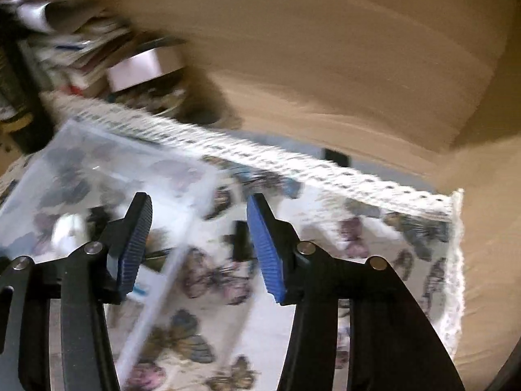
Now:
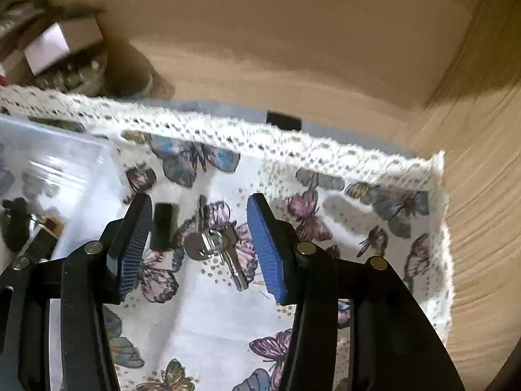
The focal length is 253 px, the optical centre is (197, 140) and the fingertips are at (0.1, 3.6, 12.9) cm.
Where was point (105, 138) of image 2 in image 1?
[188, 159]
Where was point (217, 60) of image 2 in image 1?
[284, 100]
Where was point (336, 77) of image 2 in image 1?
[382, 122]
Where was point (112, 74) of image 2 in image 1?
[187, 102]
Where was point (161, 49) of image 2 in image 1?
[236, 85]
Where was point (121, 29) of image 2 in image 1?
[201, 61]
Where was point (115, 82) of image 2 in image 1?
[190, 110]
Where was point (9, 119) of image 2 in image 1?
[95, 131]
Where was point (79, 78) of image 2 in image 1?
[162, 103]
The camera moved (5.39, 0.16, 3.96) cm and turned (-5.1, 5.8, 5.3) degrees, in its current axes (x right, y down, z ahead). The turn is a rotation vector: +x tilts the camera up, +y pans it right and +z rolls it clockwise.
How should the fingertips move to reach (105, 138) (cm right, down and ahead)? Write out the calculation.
Same point in image 1: (188, 159)
Lens distortion: too large to triangulate
Depth by eye ≈ 25.1 cm
Right of the camera ≈ -9.6 cm
Down from the camera ≈ -0.2 cm
From the fingertips = (right, down, depth) − fingertips = (-9.6, -0.2, 25.1) − (0.1, 3.6, 12.9) = (-9.7, -3.8, 12.2) cm
Between the fingers? no
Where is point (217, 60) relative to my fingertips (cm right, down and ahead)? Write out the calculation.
Same point in image 1: (284, 100)
Lens distortion: too large to triangulate
Depth by eye ≈ 28.2 cm
Right of the camera ≈ 2.3 cm
Down from the camera ≈ -9.2 cm
From the fingertips = (right, down, depth) − fingertips = (2.3, -9.2, 28.2) − (0.1, 3.6, 12.9) = (2.2, -12.8, 15.3) cm
Between the fingers? no
